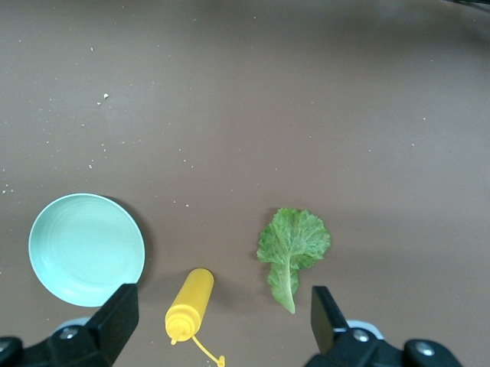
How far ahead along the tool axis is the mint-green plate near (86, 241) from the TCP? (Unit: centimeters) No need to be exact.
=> 35 cm
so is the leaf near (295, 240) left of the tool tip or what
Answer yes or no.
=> no
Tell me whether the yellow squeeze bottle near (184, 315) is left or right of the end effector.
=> left
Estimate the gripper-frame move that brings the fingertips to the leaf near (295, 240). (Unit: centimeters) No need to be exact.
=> right by 9 cm / down by 7 cm / forward by 32 cm
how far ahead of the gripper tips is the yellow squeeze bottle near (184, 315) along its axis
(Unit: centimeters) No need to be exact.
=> 20 cm
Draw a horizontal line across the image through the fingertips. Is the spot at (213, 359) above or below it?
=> below
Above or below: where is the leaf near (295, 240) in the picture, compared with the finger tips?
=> above
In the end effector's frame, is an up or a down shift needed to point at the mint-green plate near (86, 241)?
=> down
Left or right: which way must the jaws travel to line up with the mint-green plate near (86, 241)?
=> left
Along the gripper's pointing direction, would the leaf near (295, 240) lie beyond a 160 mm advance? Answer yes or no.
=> yes
